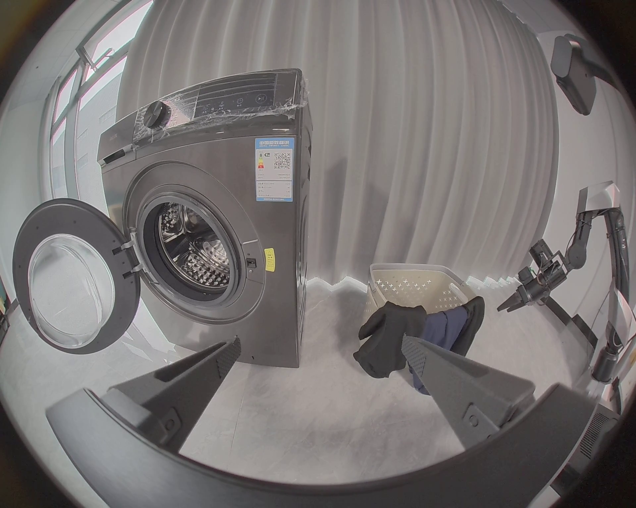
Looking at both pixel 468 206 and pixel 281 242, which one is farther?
pixel 468 206

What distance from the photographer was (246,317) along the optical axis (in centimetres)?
43.7

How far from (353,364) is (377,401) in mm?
171

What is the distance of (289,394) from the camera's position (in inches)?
19.25

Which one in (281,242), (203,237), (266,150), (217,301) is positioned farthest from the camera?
(203,237)

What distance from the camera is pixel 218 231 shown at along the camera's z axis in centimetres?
32.6

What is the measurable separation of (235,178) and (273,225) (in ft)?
0.371

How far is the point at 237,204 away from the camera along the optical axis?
0.303 metres

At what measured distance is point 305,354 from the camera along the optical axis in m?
0.643

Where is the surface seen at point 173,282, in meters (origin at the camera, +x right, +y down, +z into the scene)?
(-0.449, 0.089, 0.438)

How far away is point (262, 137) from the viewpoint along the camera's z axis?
245mm

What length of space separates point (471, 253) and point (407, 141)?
90.9 cm

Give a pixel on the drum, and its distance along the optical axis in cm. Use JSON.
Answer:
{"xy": [196, 248], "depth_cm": 67.6}

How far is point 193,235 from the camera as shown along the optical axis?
2.145 ft

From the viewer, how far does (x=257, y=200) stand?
29.6cm

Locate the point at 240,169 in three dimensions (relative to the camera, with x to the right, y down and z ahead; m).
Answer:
(-0.135, -0.150, 0.269)

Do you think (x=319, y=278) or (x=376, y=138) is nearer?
(x=376, y=138)

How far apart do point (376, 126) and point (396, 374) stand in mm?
1116
